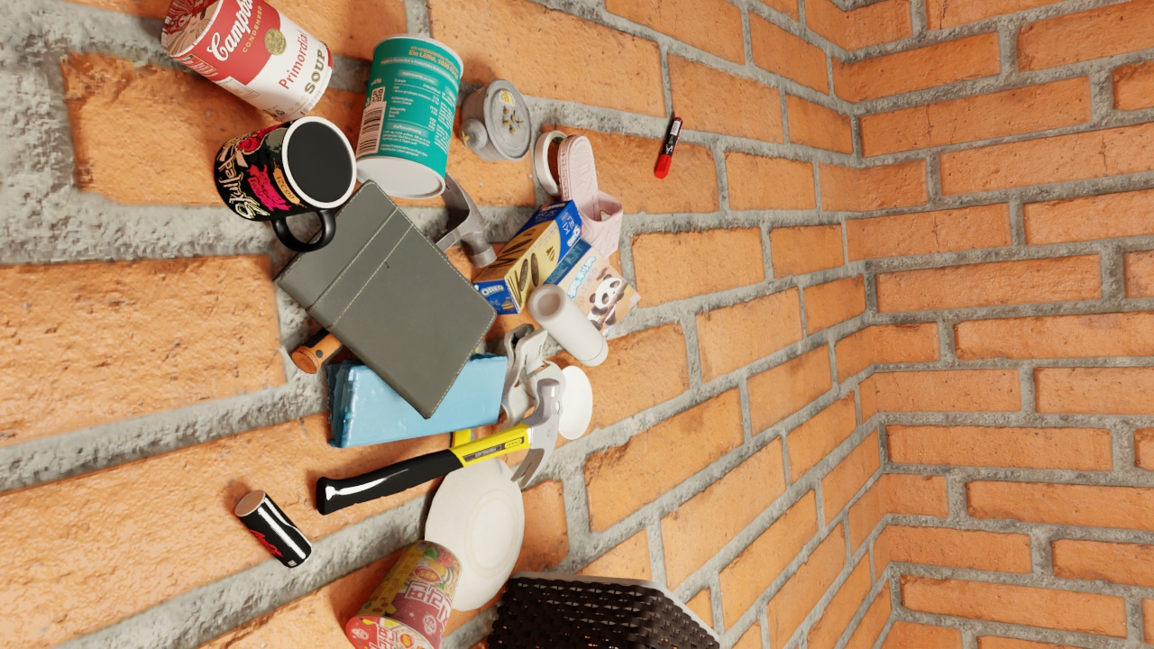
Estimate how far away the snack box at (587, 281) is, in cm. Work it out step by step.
Edge pixels: (563, 258), (626, 314)
Physical size across the view: about 12.4 cm
Size in pixels = sqrt((626 - 563)^2 + (314 - 258)^2) = 84 px
Focal length: about 830 px
Depth = focal length * physical size / size in pixels = 830 * 12.4 / 84 = 122.5 cm
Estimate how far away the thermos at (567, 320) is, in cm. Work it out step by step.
Edge pixels: (534, 290), (601, 363)
Physical size across the view: about 13.7 cm
Size in pixels = sqrt((601 - 534)^2 + (363 - 290)^2) = 99 px
Depth = focal length * physical size / size in pixels = 830 * 13.7 / 99 = 114.9 cm
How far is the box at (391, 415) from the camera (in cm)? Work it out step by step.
Edge pixels: (328, 405), (501, 396)
Physical size across the view: about 19.4 cm
Size in pixels = sqrt((501 - 328)^2 + (405 - 396)^2) = 173 px
Depth = focal length * physical size / size in pixels = 830 * 19.4 / 173 = 93.1 cm
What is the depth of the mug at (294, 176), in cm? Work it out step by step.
Edge pixels: (213, 177), (356, 177)
Physical size across the view: about 13.3 cm
Size in pixels = 356 - 213 = 143 px
Depth = focal length * physical size / size in pixels = 830 * 13.3 / 143 = 77.2 cm
